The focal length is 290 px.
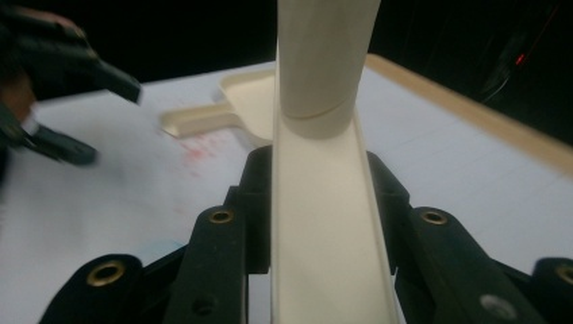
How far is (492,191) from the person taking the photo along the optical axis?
28.7cm

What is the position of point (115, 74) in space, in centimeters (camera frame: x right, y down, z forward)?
(-14.3, -7.3, 24.6)

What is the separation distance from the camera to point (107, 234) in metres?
0.23

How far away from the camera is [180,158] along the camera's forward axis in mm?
305

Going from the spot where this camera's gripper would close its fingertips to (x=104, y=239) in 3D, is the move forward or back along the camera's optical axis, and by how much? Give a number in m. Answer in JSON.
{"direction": "forward", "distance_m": 0.115}

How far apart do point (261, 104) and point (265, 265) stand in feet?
1.10

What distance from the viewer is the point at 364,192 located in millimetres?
81

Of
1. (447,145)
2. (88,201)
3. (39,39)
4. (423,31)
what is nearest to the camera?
(39,39)

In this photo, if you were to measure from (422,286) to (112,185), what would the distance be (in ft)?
0.92

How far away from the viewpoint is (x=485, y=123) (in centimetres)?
40.9

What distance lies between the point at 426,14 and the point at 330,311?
1544mm

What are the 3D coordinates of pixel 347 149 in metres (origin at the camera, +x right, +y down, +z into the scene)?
(0.019, -0.004, 0.090)

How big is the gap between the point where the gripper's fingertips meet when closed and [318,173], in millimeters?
28

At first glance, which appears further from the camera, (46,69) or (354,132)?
(46,69)

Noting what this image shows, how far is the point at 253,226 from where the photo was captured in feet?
0.26

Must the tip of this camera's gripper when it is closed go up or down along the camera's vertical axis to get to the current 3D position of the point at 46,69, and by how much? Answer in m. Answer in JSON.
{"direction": "up", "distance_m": 0.078}

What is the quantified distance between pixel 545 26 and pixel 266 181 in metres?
1.96

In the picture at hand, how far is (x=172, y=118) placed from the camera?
327 millimetres

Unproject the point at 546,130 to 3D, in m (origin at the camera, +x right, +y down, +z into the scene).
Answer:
(1.313, -0.159, 1.468)

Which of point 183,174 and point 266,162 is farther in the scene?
point 183,174

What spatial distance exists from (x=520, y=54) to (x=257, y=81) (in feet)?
5.75

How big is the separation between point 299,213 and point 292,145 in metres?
0.02

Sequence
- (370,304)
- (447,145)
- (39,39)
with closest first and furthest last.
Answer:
(370,304)
(39,39)
(447,145)

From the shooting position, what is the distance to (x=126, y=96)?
0.26 metres

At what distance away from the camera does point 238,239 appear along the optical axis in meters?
0.06

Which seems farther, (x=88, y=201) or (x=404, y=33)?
(x=404, y=33)

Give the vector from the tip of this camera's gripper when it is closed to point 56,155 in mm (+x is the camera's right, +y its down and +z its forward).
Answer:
(-166, -11, 86)
